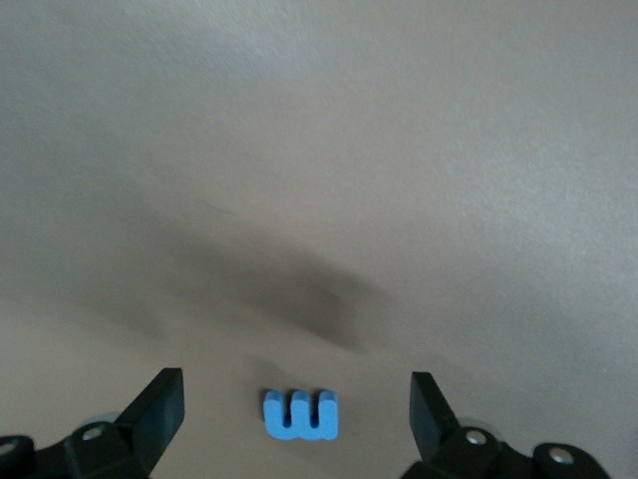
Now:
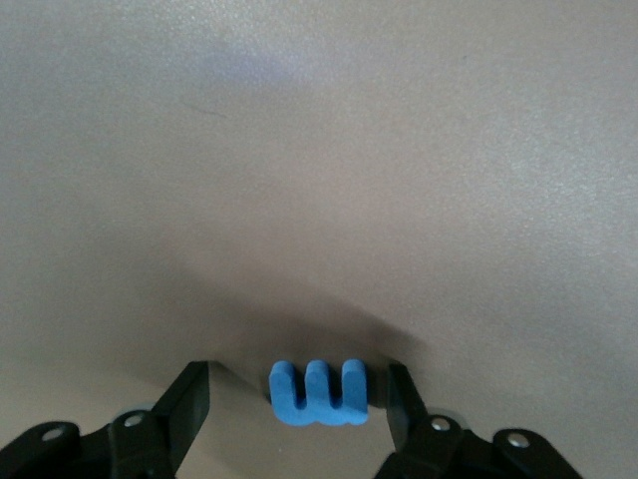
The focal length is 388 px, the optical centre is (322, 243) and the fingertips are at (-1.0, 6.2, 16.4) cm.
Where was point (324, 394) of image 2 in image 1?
[305, 417]
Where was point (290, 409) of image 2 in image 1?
[278, 427]
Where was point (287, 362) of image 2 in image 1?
[277, 391]
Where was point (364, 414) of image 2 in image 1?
[335, 431]
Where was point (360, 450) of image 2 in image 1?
[332, 458]
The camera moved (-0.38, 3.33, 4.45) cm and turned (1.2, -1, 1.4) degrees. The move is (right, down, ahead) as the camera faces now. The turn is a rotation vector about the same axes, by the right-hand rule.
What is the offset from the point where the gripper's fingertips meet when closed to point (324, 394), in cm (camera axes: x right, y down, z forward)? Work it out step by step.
In image 1: (305, 417)
Lens distortion: small
Corrected for the turn = (305, 417) rotated by (-1.2, 1, -1.4) degrees = (316, 427)
Shift in y = 427 - 394 = 33 px
Pixels from centre = 427 - 243 = 184 px
Depth = (focal length * move down - pixels from centre * move ahead) / shift = (388 * 3.33 - 184 * 4.45) / 33 = (1292.04 - 818.8) / 33 = 473.24 / 33 = 14.3 cm
Right of the camera = (x - centre x) * depth / focal length = (324 - 322) * 14.3 / 388 = 0.1 cm
Down from the camera = (y - centre y) * depth / focal length = (394 - 243) * 14.3 / 388 = 5.6 cm
From the fingertips = (right, down, depth) - fingertips = (0.1, 5.6, 14.3) - (-1.0, 6.2, 16.4) = (1.1, -0.6, -2.1) cm
Is that point where the fingertips would close? yes
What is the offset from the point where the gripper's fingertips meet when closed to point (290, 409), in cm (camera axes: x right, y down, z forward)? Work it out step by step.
In image 1: (278, 427)
Lens distortion: small
Corrected for the turn = (278, 427) rotated by (-1.2, 1, -1.4) degrees = (289, 438)
Shift in y = 438 - 409 = 29 px
Pixels from centre = 438 - 243 = 195 px
Depth = (focal length * move down - pixels from centre * move ahead) / shift = (388 * 3.33 - 195 * 4.45) / 29 = (1292.04 - 867.75) / 29 = 424.29 / 29 = 14.6 cm
Right of the camera = (x - centre x) * depth / focal length = (290 - 322) * 14.6 / 388 = -1.2 cm
Down from the camera = (y - centre y) * depth / focal length = (409 - 243) * 14.6 / 388 = 6.2 cm
From the fingertips = (right, down, depth) - fingertips = (-1.2, 6.2, 14.6) - (-1.0, 6.2, 16.4) = (-0.2, 0.0, -1.8) cm
Is that point where the fingertips would close? yes
